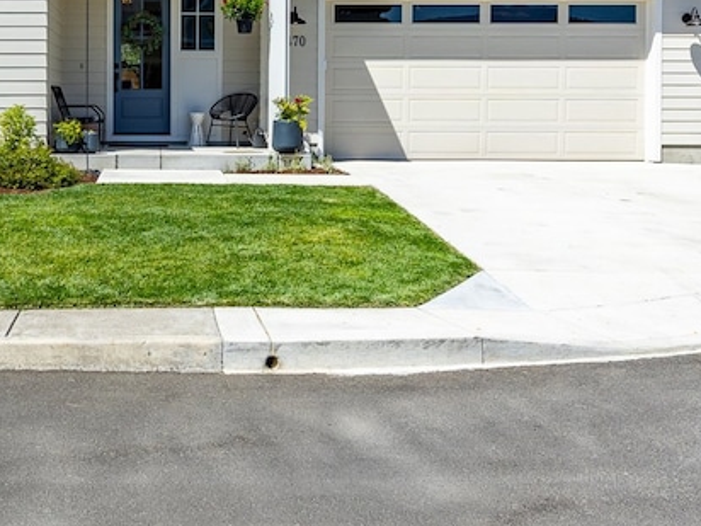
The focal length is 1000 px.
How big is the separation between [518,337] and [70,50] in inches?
427

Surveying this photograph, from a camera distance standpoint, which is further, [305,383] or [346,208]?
[346,208]

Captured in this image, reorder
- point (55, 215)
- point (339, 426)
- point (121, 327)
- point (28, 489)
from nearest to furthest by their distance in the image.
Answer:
point (28, 489), point (339, 426), point (121, 327), point (55, 215)

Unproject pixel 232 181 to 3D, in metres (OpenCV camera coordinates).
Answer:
(-1.47, -1.01, 12.40)

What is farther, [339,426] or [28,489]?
[339,426]

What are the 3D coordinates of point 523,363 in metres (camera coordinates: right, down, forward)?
(0.94, 0.55, 6.01)

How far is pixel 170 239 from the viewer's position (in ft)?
27.4

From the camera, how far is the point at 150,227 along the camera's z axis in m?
8.88

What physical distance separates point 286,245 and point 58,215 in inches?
99.1

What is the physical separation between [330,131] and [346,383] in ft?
35.9

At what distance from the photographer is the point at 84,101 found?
591 inches

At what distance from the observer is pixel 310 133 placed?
15.0m

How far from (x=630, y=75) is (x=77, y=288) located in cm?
1208

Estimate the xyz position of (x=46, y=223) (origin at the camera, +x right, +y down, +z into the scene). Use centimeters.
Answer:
(-278, -34, 891)

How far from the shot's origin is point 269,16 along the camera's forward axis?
46.3 feet

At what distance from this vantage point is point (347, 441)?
4545mm

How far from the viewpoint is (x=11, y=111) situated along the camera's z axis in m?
12.0

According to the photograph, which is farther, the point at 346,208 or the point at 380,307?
the point at 346,208

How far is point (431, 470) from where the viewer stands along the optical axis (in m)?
4.27

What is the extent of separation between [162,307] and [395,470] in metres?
2.58

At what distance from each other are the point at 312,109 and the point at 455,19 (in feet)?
9.00

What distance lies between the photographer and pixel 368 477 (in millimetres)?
4158

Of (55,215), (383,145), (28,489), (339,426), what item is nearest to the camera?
(28,489)
